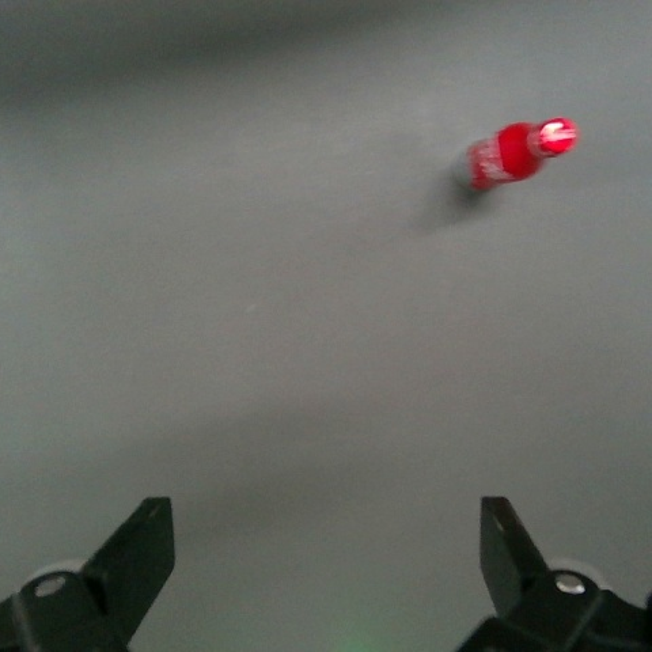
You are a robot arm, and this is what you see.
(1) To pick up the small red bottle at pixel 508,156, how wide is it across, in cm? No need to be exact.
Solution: 5
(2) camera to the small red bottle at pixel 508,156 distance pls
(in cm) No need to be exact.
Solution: 47
